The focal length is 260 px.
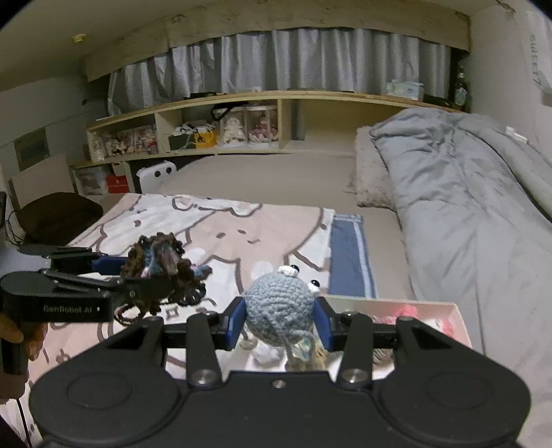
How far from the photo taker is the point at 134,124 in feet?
4.618

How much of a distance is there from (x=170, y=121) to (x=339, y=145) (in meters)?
0.978

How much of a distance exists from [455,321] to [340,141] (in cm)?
118.2

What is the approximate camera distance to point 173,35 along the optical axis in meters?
1.129

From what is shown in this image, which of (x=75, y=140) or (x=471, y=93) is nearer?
(x=471, y=93)

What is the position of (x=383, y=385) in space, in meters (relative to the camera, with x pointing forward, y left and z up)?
(0.049, -0.024, -0.035)

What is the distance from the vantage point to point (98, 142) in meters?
1.386

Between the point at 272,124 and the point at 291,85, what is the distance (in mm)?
325

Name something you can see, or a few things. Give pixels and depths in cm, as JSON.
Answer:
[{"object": "grey duvet", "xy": [465, 192], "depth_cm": 50.4}, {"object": "blue-grey crocheted creature", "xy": [279, 310], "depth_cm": 12.0}, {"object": "cartoon blanket", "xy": [224, 234], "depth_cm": 61.2}, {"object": "shallow box", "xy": [452, 310], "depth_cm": 32.7}]

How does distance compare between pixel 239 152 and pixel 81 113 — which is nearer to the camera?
pixel 239 152

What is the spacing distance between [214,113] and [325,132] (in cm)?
60.6

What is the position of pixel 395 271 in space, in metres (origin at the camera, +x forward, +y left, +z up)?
(0.509, -0.242, -0.071)

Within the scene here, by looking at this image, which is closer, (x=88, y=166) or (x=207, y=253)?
(x=207, y=253)

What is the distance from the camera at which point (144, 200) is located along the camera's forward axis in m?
0.771

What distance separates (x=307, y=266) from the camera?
0.492 metres

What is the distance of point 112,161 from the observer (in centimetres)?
140.5

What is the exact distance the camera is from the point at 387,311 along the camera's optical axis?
1.161 feet

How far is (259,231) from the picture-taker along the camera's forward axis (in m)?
0.618
